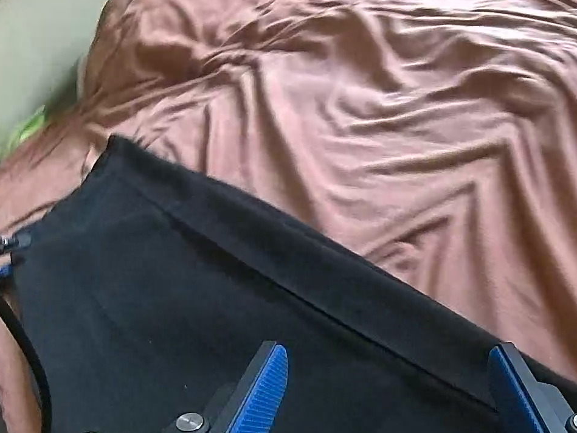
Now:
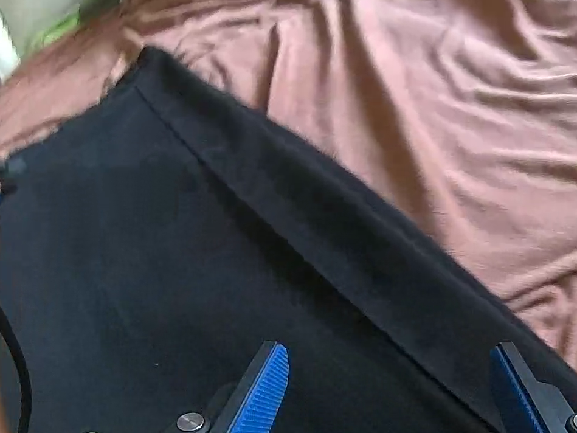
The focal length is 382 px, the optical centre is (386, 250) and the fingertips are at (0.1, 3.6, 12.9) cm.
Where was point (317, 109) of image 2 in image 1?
[241, 164]
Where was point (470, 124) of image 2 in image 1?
[346, 150]
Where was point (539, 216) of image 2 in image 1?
[393, 199]
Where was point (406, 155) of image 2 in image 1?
[298, 182]
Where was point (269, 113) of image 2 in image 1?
[209, 173]
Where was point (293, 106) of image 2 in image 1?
[225, 165]
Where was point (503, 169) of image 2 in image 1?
[369, 176]
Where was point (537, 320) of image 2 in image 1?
[391, 266]
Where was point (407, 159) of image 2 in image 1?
[299, 185]
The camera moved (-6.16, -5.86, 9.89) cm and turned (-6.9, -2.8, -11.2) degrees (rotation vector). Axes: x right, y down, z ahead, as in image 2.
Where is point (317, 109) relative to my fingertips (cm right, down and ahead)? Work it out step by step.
Match in image 1: (241, 164)
Lens distortion: too large to triangulate
Estimated depth ~ 29.0 cm
Right of the camera ~ -5.6 cm
Down from the camera ~ -11.4 cm
From the fingertips = (right, down, depth) - fingertips = (-5.6, -11.4, 29.0) - (0.1, 3.6, 12.9) = (-5.7, -15.0, 16.1) cm
Is that point where the fingertips would close? no
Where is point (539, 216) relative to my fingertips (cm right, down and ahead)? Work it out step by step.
Match in image 1: (393, 199)
Lens distortion: too large to triangulate
Estimated depth ~ 23.5 cm
Right of the camera ~ 10.0 cm
Down from the camera ~ -2.2 cm
From the fingertips = (right, down, depth) - fingertips = (10.0, -2.2, 23.5) - (0.1, 3.6, 12.9) = (9.9, -5.8, 10.6) cm
Is that point where the fingertips would close? no
